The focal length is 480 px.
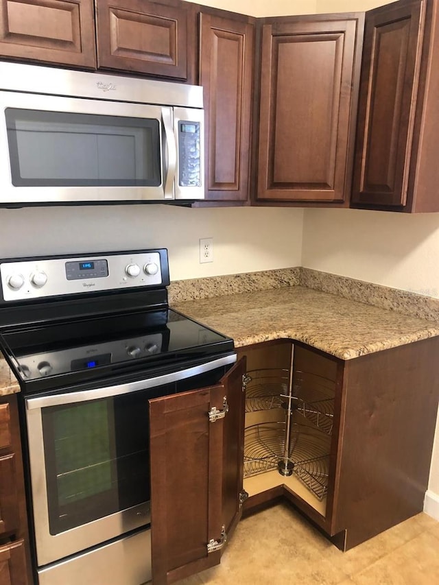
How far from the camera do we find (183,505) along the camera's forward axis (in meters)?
1.50

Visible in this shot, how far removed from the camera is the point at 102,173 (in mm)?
1525

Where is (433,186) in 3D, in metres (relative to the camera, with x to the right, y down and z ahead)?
(0.76, -0.38, 1.70)

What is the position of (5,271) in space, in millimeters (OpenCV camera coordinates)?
(-751, -74, 1675)

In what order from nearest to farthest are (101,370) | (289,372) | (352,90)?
(101,370) → (352,90) → (289,372)

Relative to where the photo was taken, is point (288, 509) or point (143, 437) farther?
point (288, 509)

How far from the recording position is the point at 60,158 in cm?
145

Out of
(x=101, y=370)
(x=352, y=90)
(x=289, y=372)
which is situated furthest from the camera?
(x=289, y=372)

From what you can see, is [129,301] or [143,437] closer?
[143,437]

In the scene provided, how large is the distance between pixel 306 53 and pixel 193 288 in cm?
106

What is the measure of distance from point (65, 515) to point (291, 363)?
1051 mm

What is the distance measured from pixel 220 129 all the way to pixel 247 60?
0.29 m

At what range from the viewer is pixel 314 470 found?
6.84ft

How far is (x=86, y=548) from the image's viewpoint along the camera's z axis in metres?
1.47

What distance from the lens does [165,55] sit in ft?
5.25

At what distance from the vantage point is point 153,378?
1.44 m

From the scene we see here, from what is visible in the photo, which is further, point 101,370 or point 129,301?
point 129,301

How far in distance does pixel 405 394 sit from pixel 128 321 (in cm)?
110

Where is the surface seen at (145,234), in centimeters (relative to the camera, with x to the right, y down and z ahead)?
(-32, -24, 203)

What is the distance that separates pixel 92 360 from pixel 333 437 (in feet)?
2.93

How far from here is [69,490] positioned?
142cm

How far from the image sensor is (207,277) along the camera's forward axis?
2225mm

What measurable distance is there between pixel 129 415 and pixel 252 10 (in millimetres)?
1778
